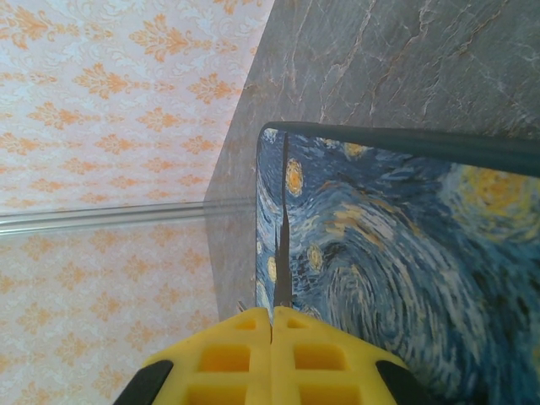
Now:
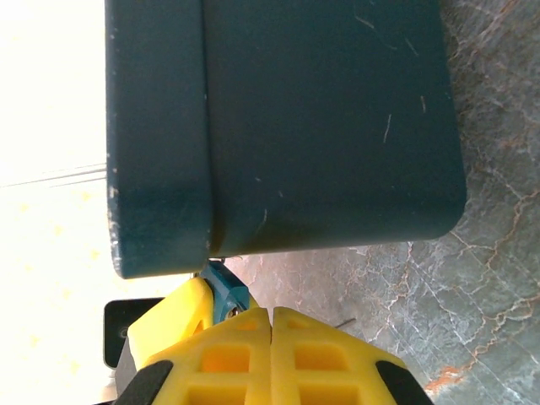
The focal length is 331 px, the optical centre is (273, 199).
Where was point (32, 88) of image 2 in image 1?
[77, 152]
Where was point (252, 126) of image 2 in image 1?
out of view
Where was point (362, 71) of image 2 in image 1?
out of view
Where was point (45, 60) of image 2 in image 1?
[97, 133]
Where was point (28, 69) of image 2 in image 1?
[77, 140]
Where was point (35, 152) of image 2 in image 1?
[66, 196]
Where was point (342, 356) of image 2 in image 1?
on the gripper
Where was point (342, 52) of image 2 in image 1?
out of view
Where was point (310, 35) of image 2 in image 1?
out of view
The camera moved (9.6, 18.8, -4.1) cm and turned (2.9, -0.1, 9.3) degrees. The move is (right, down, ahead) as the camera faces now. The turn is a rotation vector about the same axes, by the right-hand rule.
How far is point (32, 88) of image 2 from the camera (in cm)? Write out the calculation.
Same point in image 1: (77, 152)
Lens distortion: small
Without the rotation = (77, 152) rotated by (-2.9, 0.1, -9.3) degrees = (75, 201)
Shift in y = 201 − 88 = 113 px
Pixels from centre = 201 − 199 = 2 px
Depth = (focal length × move down − pixels from centre × move ahead) / shift = (331 × 18.8 − 2 × (-4.1)) / 113 = (6222.8 − (-8.2)) / 113 = 6231 / 113 = 55.1 cm
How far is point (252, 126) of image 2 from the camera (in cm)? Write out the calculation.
Same point in image 1: out of view, so can't triangulate
Estimated depth ≈ 6.2 cm
